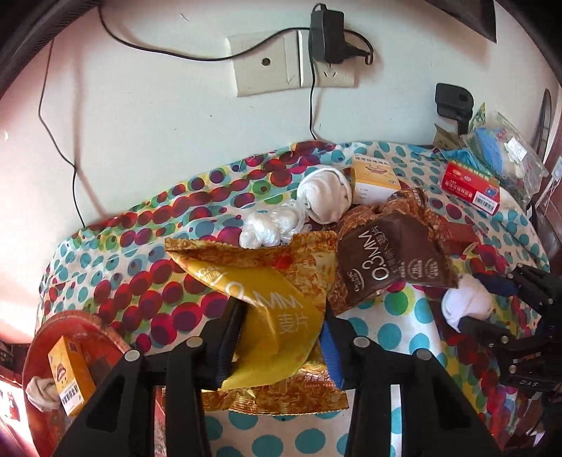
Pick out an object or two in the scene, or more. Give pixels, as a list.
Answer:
- pale sock (40, 393)
- small yellow box (69, 376)

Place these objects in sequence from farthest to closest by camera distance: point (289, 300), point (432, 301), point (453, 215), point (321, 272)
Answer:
1. point (453, 215)
2. point (432, 301)
3. point (321, 272)
4. point (289, 300)

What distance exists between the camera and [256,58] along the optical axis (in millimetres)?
184

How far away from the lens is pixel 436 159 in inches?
12.45

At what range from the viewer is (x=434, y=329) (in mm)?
135

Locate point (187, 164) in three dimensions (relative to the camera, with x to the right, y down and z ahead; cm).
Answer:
(-12.8, -11.1, 27.3)

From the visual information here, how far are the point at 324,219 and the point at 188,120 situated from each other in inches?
8.20

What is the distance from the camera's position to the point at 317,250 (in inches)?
5.38

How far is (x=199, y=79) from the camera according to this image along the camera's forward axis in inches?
7.43

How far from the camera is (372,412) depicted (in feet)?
0.140

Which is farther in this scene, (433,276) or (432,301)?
(432,301)

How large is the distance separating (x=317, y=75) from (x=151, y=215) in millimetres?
297

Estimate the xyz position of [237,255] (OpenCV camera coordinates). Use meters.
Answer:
(-0.022, 0.007, 0.115)

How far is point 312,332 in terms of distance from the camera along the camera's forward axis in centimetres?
9.2

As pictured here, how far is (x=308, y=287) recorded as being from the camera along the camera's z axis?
111mm

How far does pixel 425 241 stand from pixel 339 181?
0.102m

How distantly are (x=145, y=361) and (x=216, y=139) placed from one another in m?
0.273

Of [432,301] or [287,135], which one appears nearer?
[432,301]
